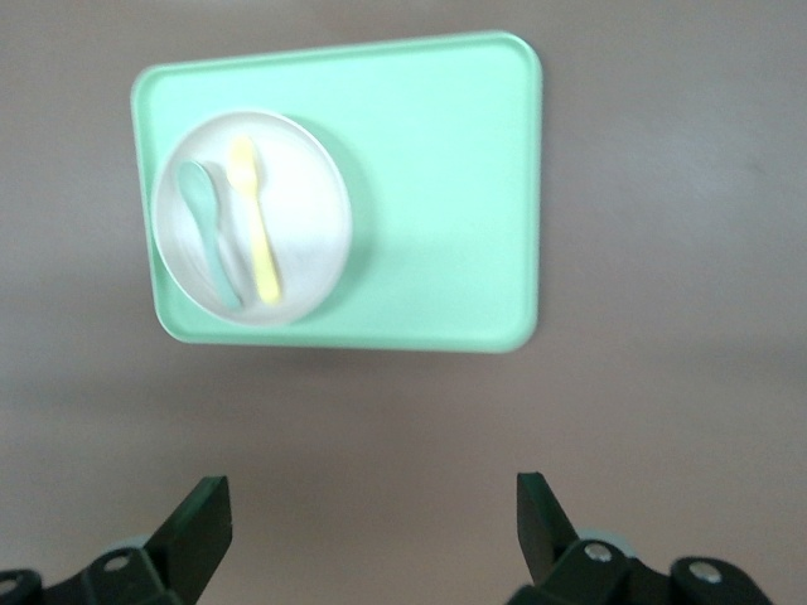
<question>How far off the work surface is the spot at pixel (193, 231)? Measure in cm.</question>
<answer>1.8 cm</answer>
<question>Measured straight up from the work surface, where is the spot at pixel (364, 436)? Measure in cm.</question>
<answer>0.0 cm</answer>
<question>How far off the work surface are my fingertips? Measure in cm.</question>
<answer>28.7 cm</answer>
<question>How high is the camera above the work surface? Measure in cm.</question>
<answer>43.2 cm</answer>
